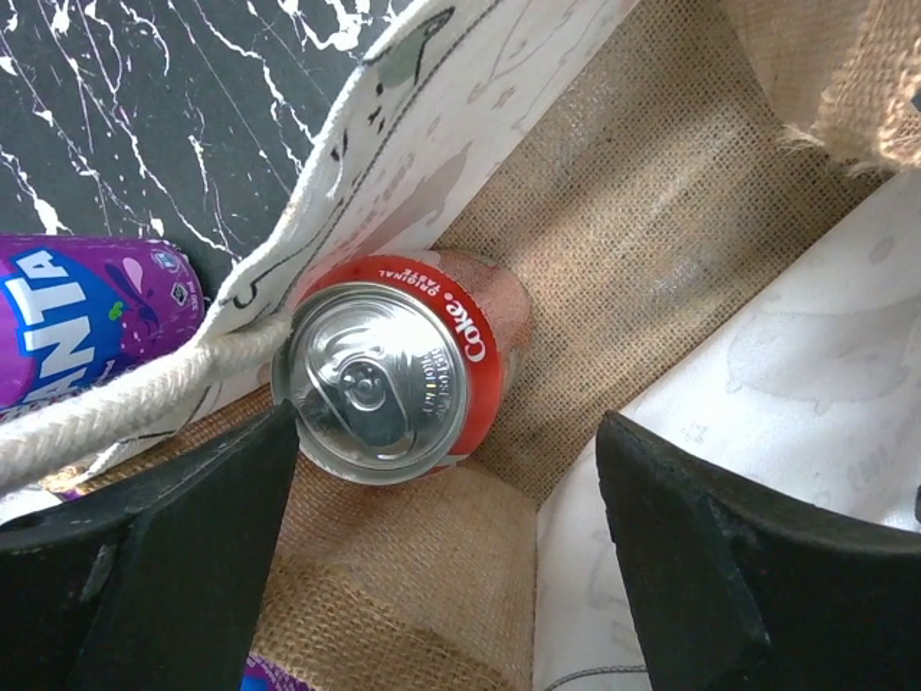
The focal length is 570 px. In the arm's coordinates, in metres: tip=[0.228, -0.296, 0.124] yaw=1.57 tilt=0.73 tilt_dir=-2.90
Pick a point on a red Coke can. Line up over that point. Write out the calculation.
Red Coke can: at (390, 377)
Where the gripper would land: (443, 421)
Error right in the picture ≈ -0.012 m
Error up in the picture ≈ 0.013 m
Picture right, in the arm's axes = (cos(yaw), sin(yaw)) = (cos(1.57), sin(1.57)) = (0.001, 1.000)
Picture up, in the arm's axes = (-sin(yaw), cos(yaw)) = (-1.000, 0.001)
Move = error right × picture right + error up × picture up = -0.012 × (0.001, 1.000) + 0.013 × (-1.000, 0.001) = (-0.013, -0.012) m
New position = tip + move = (0.228, -0.296) + (-0.013, -0.012) = (0.215, -0.308) m
Distance to move = √((-0.013)² + (-0.012)²) = 0.018 m
Already lined up (within 0.02 m)? 0.018 < 0.02, so yes
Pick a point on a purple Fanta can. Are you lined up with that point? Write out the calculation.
Purple Fanta can: at (72, 308)
Where the gripper would land: (443, 421)
Error right in the picture ≈ -0.145 m
Error up in the picture ≈ 0.025 m
Picture right, in the arm's axes = (cos(yaw), sin(yaw)) = (cos(1.57), sin(1.57)) = (0.001, 1.000)
Picture up, in the arm's axes = (-sin(yaw), cos(yaw)) = (-1.000, 0.001)
Move = error right × picture right + error up × picture up = -0.145 × (0.001, 1.000) + 0.025 × (-1.000, 0.001) = (-0.025, -0.145) m
New position = tip + move = (0.228, -0.296) + (-0.025, -0.145) = (0.203, -0.441) m
Distance to move = √((-0.025)² + (-0.145)²) = 0.147 m
Lined up (within 0.02 m)? 0.147 ≥ 0.02, so no
